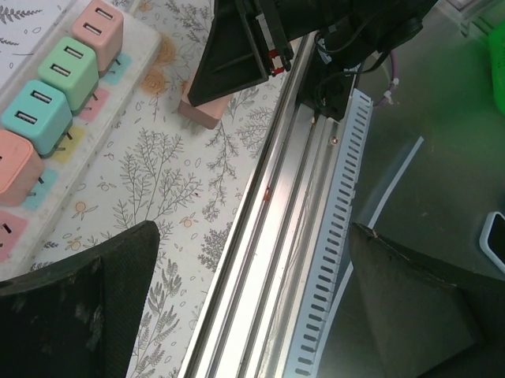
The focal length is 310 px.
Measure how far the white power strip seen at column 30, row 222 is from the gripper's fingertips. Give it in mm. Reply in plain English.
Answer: The gap between the jaw tips and the white power strip seen at column 30, row 222 is about 185mm.
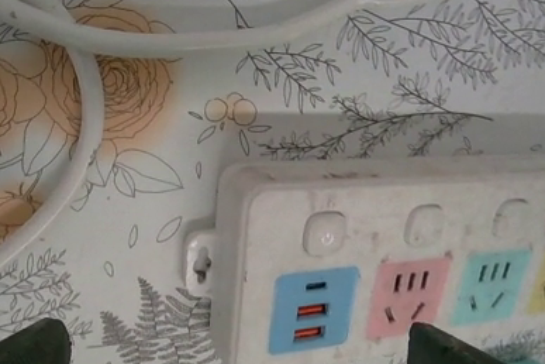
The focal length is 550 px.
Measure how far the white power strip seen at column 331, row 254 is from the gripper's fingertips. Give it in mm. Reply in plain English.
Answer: The gap between the jaw tips and the white power strip seen at column 331, row 254 is about 62mm.
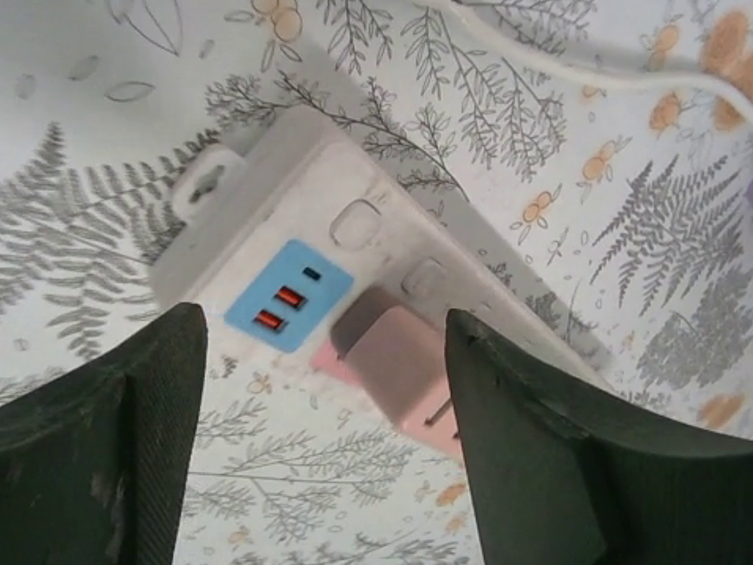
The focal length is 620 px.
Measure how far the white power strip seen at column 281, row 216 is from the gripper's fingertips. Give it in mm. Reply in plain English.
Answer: The gap between the jaw tips and the white power strip seen at column 281, row 216 is about 40mm.
